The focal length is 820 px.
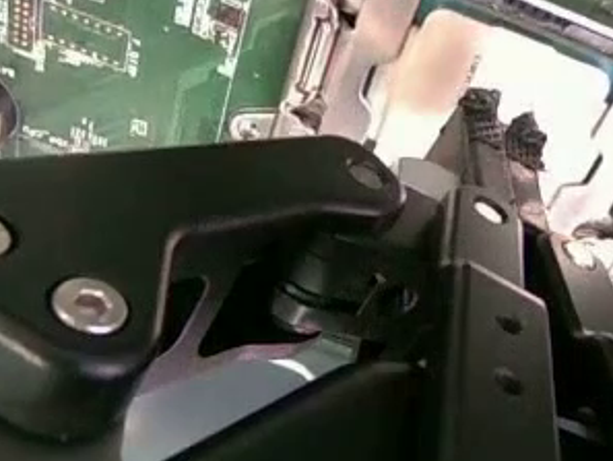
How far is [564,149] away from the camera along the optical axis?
0.163m

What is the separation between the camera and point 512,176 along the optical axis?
140 millimetres

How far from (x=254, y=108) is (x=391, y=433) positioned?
4.65 inches

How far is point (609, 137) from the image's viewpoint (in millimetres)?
159

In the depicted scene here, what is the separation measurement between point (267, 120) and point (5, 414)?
4.76 inches

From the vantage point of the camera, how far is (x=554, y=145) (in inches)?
6.41

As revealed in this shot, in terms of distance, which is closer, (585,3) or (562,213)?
(585,3)

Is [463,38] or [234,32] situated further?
[234,32]

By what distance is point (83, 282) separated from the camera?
0.078 metres

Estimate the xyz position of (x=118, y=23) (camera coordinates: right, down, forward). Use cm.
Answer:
(-4.0, -4.5, 18.2)

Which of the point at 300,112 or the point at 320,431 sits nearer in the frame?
the point at 320,431

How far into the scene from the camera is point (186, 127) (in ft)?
0.641

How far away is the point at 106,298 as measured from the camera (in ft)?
0.252

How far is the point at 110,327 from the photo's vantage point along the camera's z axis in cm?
7.4

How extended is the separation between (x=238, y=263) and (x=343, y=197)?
1.7 centimetres

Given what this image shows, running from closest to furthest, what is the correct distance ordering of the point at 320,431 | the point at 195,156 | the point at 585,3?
the point at 320,431
the point at 195,156
the point at 585,3

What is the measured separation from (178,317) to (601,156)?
103mm

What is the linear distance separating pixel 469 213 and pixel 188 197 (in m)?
0.042

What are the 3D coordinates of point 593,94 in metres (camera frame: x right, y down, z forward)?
(0.056, -0.027, 0.154)

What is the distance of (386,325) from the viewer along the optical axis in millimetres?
107

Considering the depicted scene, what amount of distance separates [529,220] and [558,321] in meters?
0.025

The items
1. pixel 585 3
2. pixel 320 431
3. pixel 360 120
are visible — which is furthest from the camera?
pixel 360 120

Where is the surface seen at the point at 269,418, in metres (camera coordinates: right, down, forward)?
(-0.003, 0.017, 0.077)
